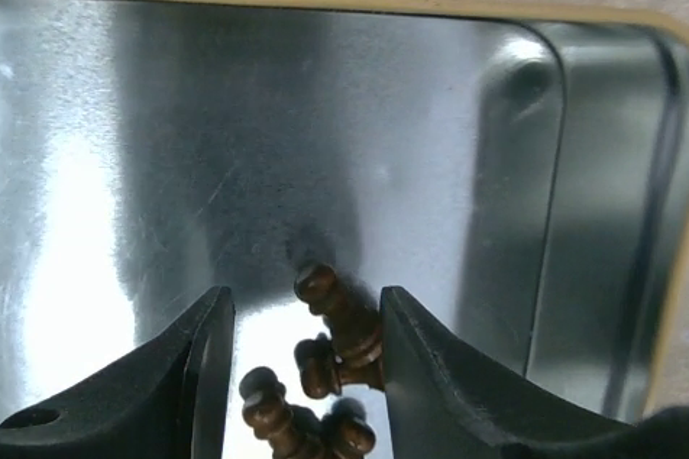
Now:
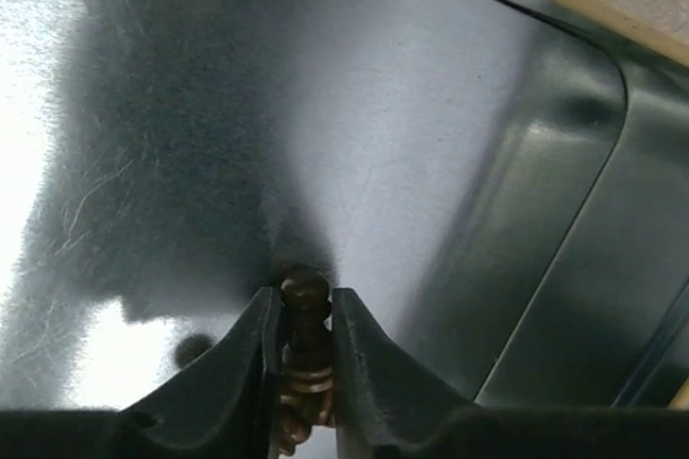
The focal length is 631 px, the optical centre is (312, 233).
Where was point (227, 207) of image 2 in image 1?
[227, 258]
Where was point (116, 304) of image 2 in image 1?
hidden
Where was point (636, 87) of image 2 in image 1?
[559, 43]
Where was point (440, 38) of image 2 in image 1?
[359, 62]
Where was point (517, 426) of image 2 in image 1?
on the gripper
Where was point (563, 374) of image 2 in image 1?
[585, 327]
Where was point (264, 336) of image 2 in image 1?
on the gripper
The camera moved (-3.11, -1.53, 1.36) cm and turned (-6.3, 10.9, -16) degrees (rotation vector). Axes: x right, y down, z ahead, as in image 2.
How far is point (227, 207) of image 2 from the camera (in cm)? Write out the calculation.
Same point in image 1: (227, 258)
Lens distortion: small
Without the rotation = (227, 258) rotated by (6.3, -10.9, 16) degrees = (107, 146)
Shift in x = 107 - 227 = -120 px
Pixels from centre = 107 - 312 = -205 px
Depth = (focal length × move right - pixels from centre × move ahead) / shift = (631 × (-3.11) - (-205) × 1.36) / (-120) = (-1962.41 - (-278.8)) / (-120) = -1683.61 / (-120) = 14.0 cm
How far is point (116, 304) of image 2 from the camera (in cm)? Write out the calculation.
Same point in image 1: hidden, so can't triangulate
Estimated depth ≈ 14.4 cm
